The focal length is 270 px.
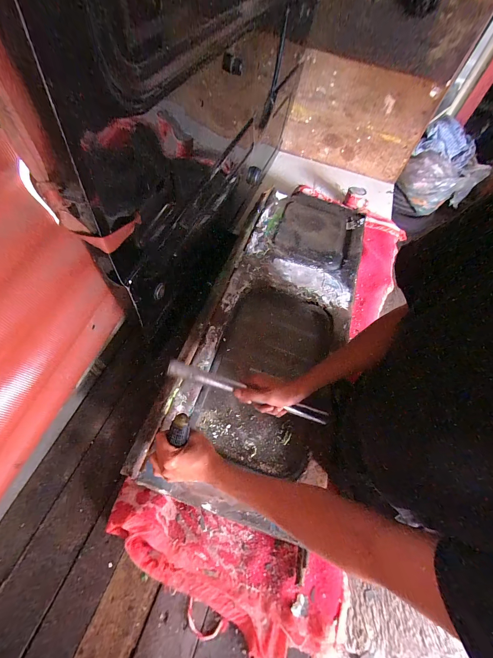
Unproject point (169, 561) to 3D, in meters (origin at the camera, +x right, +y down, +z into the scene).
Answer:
(-0.139, 0.420, 0.480)

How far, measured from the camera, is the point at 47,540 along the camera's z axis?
0.503m

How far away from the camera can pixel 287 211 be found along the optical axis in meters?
0.906

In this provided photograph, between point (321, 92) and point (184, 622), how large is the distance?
1.596m

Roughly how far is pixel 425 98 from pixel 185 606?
158.6 cm

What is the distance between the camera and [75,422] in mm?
596

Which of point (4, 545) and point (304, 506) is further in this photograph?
point (4, 545)

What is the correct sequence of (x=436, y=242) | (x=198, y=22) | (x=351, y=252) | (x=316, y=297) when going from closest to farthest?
(x=198, y=22) < (x=316, y=297) < (x=351, y=252) < (x=436, y=242)

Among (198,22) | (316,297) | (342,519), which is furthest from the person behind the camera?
(316,297)

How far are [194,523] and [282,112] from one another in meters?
1.405

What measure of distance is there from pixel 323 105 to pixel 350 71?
135 millimetres

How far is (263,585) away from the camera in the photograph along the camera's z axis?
0.487m

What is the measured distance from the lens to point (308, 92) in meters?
1.041

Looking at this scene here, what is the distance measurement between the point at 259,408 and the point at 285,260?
478 millimetres

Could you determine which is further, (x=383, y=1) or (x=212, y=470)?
(x=383, y=1)

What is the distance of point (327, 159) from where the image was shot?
119.8 cm

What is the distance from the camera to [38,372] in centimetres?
39.3

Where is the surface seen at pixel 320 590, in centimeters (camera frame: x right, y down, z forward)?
(13.9, 48.8, 49.6)

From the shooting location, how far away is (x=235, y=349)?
654 millimetres

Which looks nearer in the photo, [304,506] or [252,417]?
[304,506]

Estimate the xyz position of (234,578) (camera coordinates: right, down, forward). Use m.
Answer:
(-0.022, 0.458, 0.487)

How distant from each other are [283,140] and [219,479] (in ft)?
4.386

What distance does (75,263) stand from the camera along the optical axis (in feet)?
1.371
